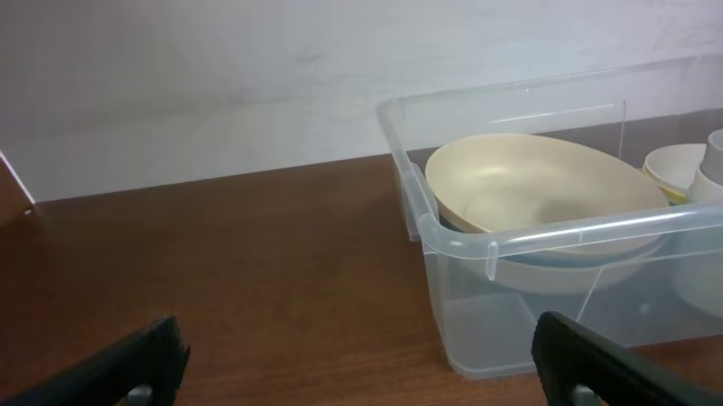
> What forward distance along the tool axis separates the fingertips from the white bowl located at column 513, row 181? Reply in plain English.
308 mm forward.
> Does the white bowl located at column 513, row 181 appear on the left or right relative to the tool tip? Reply in plain English.
Right for the white bowl located at column 513, row 181.
